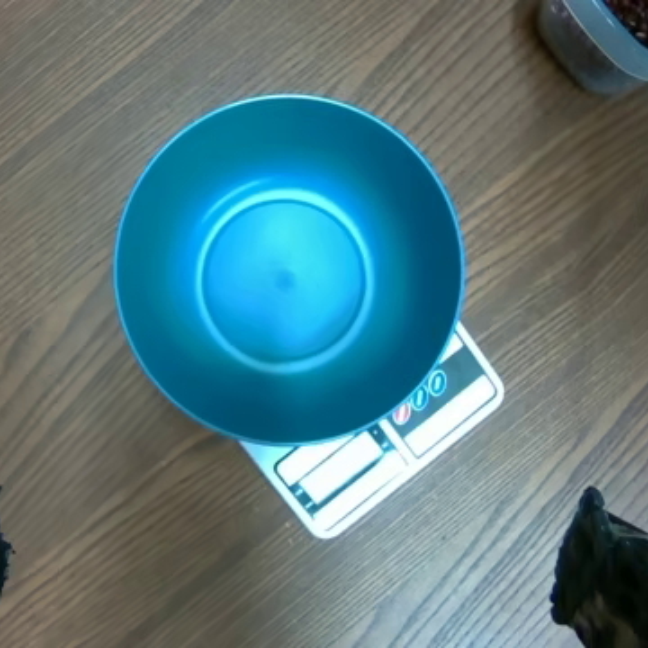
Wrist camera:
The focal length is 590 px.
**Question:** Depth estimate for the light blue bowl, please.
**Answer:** 34.2 centimeters

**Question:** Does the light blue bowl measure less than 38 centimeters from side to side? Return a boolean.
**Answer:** true

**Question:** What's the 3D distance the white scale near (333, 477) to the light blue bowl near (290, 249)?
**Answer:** 14.2 centimeters

